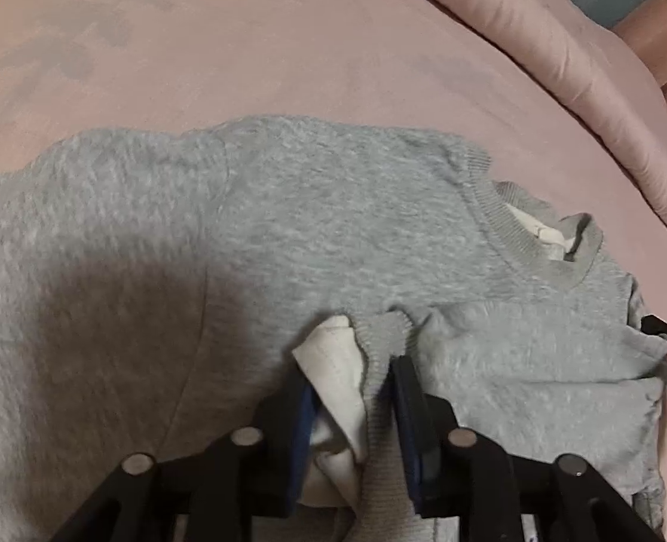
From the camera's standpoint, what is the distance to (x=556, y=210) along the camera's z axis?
24.8 centimetres

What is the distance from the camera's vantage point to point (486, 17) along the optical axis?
0.30 m

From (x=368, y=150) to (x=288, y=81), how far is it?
5.8 centimetres

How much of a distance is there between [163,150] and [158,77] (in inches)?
2.14

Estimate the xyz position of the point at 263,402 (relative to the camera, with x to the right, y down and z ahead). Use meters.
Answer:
(-0.019, 0.035, 0.093)

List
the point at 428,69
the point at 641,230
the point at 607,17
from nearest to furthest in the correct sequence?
the point at 428,69 → the point at 641,230 → the point at 607,17

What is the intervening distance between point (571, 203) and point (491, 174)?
10.9cm

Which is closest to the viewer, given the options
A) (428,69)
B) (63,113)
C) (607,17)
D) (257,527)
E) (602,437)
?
(257,527)

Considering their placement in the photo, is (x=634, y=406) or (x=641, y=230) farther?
(x=641, y=230)

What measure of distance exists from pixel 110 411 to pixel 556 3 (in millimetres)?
869

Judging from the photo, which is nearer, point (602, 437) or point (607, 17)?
point (602, 437)

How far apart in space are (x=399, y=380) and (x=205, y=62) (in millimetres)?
173

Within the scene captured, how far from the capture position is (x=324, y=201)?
153 mm

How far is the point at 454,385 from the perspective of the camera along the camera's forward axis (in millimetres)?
137

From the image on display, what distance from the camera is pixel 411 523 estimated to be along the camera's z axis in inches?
3.81

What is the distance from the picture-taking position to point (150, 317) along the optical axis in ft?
0.35

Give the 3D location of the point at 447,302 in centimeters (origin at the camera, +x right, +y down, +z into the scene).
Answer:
(5.0, 1.4, 15.6)

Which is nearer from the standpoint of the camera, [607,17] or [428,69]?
[428,69]

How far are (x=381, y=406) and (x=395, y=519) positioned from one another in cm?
3.9

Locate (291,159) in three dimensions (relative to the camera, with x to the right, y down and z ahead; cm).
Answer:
(-1.9, -4.9, 15.5)

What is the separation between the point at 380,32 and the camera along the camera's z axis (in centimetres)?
23.8

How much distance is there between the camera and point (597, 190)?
310 millimetres

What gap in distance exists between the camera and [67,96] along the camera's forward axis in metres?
0.12
